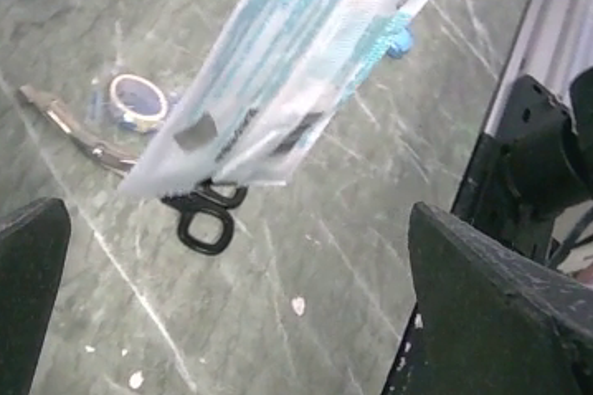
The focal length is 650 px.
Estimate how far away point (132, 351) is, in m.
0.34
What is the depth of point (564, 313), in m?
0.08
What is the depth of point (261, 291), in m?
0.38
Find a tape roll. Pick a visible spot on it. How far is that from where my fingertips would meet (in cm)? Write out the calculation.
Where the fingertips would meet: pixel (266, 223), depth ≈ 14.9 cm
Tape roll: pixel (139, 104), depth ≈ 39.0 cm
Ahead = object depth - fingertip depth = 39.0 - 14.9 = 24.1 cm
Right of the fingertips ≈ -7.4 cm
Down from the fingertips ≈ -4.1 cm
Distance = √(ahead² + right² + down²) = √(24.1² + (-7.4)² + (-4.1)²) = 25.5 cm
